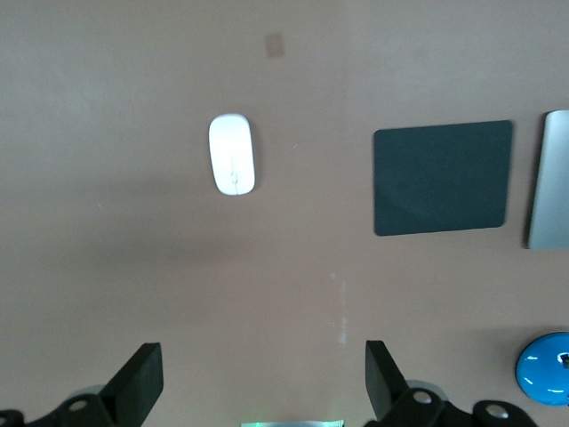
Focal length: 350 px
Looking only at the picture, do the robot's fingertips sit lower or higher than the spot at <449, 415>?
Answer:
Higher.
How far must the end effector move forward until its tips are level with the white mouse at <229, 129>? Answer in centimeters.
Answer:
33.6 centimeters.
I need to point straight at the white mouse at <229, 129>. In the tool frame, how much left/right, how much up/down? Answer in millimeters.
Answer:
Left: 71 millimeters / up: 157 millimeters.
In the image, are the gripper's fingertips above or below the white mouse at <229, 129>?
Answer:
Below.
